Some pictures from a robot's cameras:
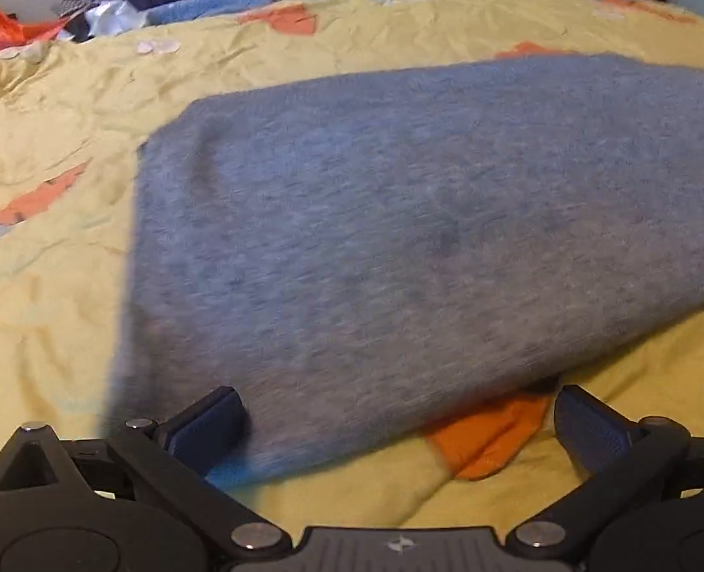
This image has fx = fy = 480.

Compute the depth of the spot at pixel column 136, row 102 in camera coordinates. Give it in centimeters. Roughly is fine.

37 cm

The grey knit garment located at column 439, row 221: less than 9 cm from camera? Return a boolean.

false

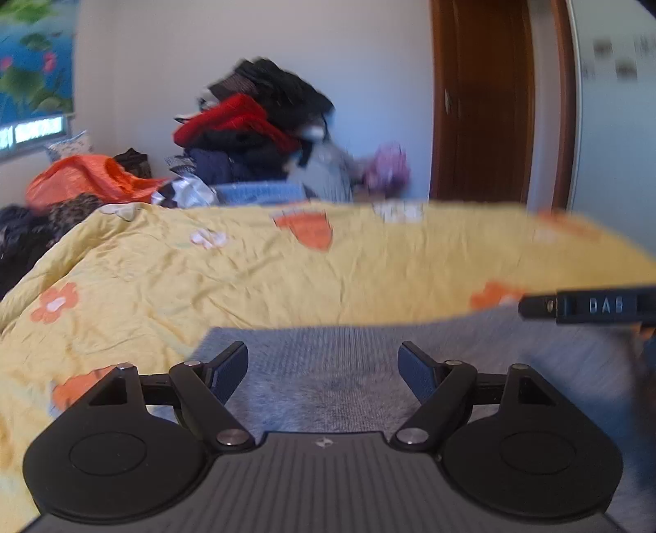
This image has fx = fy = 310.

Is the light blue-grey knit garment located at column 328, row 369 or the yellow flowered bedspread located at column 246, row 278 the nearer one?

the light blue-grey knit garment

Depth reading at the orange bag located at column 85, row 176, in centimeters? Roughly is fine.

63 cm

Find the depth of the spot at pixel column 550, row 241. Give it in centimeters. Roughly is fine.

45 cm

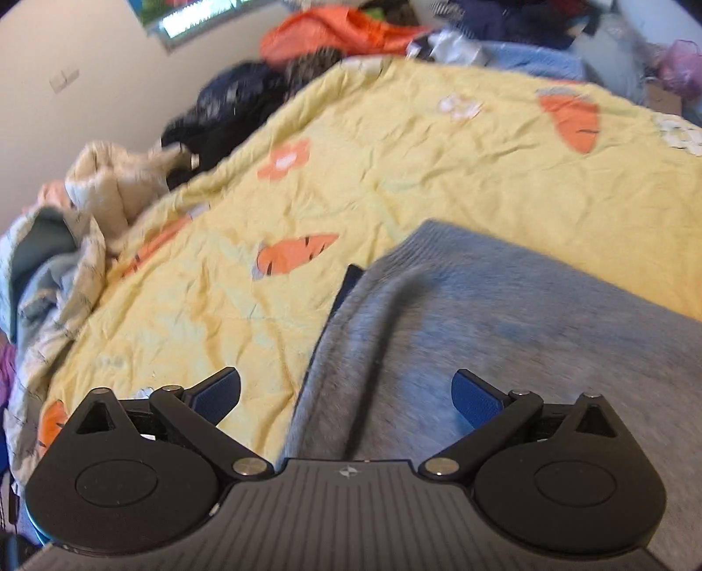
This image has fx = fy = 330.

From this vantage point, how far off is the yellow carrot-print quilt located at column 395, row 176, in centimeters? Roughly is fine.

34 cm

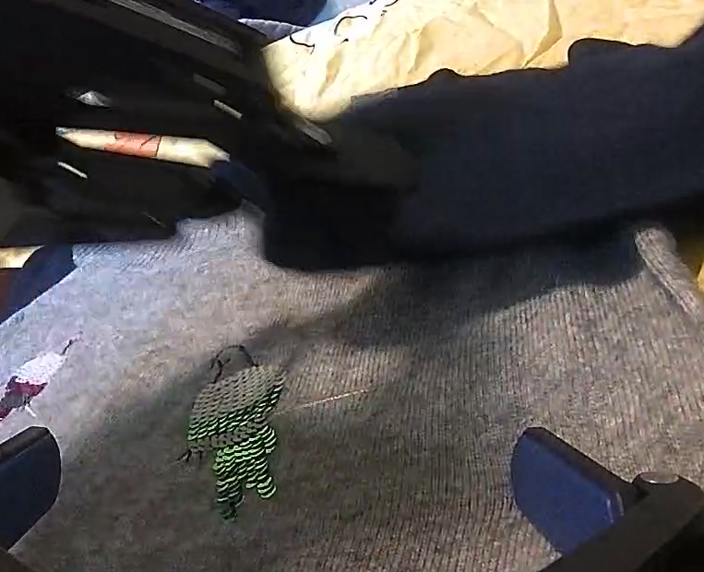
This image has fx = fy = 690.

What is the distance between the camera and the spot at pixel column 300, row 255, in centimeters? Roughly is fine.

23 cm

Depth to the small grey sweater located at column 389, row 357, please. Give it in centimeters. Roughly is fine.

20 cm

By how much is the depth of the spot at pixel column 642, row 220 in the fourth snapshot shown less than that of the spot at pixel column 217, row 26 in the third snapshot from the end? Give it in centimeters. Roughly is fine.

151 cm

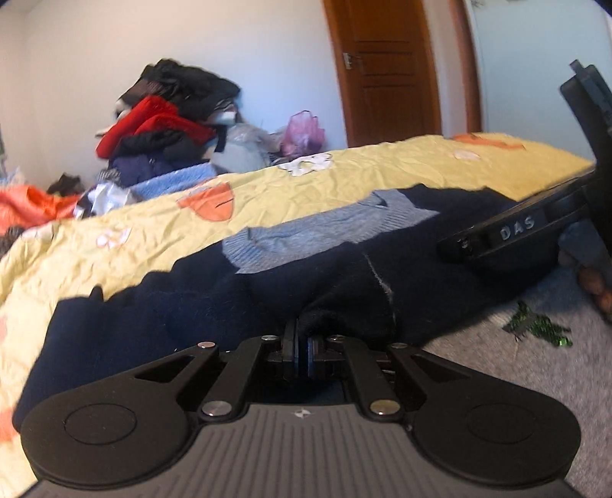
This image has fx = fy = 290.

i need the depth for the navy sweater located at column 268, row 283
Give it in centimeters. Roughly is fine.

17 cm

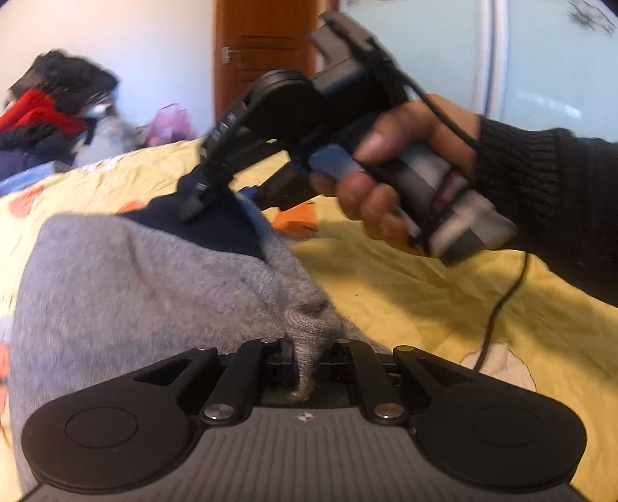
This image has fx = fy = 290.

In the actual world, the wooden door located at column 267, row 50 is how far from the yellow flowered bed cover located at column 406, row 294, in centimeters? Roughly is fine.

250 cm

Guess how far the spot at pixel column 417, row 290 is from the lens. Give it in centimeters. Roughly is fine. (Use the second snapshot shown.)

34 cm

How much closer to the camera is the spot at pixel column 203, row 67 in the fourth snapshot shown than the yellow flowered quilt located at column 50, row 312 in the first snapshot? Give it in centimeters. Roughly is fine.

4 cm

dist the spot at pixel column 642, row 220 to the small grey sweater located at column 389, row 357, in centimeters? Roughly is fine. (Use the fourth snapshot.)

8 cm

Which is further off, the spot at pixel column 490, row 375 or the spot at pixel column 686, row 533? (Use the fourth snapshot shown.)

the spot at pixel column 490, row 375

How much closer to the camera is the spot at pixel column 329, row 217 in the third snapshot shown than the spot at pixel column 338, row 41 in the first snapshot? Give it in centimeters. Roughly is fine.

11 cm

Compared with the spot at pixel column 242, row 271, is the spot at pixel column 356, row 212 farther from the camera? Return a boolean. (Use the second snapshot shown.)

true

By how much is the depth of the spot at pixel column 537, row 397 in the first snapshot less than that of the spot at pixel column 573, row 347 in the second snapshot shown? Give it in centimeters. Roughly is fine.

8 cm

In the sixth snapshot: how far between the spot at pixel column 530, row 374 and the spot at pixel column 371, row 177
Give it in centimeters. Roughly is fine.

17 cm

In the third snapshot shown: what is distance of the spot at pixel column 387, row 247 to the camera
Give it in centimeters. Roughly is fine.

29 cm

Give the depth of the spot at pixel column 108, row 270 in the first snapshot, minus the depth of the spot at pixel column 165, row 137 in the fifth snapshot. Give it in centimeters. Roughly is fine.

-108 cm

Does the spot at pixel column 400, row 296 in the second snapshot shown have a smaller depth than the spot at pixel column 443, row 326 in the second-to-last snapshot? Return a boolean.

false

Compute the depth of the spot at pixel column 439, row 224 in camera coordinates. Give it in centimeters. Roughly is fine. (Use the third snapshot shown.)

27 cm

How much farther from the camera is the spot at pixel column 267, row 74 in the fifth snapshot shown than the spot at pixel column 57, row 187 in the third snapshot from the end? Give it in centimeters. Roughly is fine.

168 cm

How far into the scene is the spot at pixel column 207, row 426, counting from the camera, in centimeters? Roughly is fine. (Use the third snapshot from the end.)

21 cm

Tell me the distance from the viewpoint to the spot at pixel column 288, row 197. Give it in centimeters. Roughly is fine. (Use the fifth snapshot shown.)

38 cm

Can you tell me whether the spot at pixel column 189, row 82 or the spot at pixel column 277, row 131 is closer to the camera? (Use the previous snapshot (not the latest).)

the spot at pixel column 189, row 82

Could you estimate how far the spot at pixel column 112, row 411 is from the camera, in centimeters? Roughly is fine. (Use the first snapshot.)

15 cm

